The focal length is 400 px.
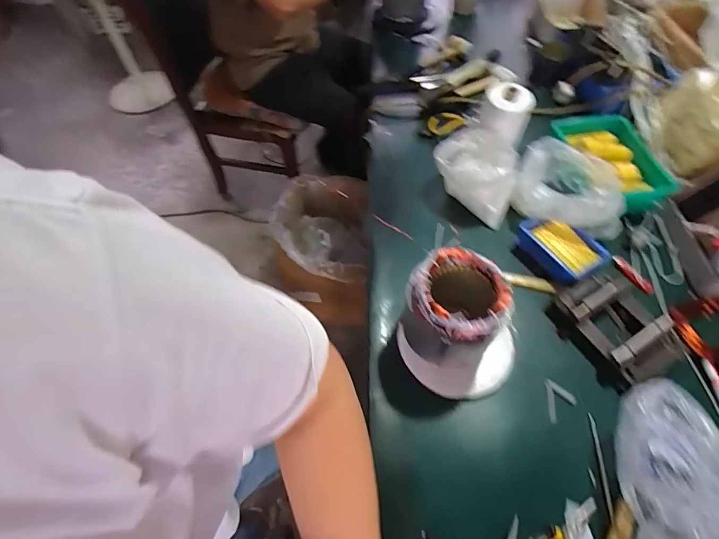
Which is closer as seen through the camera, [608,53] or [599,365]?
[599,365]

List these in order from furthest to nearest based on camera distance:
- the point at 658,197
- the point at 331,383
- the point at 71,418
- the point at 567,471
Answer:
the point at 658,197
the point at 567,471
the point at 331,383
the point at 71,418

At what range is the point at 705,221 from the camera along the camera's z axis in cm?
79.6

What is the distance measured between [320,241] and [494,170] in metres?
0.769

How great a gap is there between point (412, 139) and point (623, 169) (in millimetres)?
488

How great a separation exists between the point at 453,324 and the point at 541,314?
322mm

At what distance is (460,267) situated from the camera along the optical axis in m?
0.643

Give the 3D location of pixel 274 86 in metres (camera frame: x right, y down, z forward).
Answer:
(-0.307, -0.663, 1.450)

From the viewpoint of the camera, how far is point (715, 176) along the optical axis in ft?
2.638

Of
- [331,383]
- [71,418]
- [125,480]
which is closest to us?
[71,418]

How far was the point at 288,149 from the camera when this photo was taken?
1605 millimetres

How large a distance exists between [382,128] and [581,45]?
547 mm

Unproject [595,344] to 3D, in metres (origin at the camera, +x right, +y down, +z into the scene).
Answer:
(0.409, 0.130, 0.694)

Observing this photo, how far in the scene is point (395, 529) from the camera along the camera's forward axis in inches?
21.06

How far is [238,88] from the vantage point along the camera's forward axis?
4.846 feet

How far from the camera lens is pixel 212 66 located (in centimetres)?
153.3

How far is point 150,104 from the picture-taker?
7.883ft

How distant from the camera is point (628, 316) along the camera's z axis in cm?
72.3

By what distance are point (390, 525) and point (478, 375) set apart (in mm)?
273

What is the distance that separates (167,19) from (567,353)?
1.598m

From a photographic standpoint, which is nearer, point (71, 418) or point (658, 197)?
point (71, 418)

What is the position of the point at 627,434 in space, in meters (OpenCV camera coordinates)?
(0.385, 0.237, 0.575)

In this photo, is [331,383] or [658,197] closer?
[331,383]
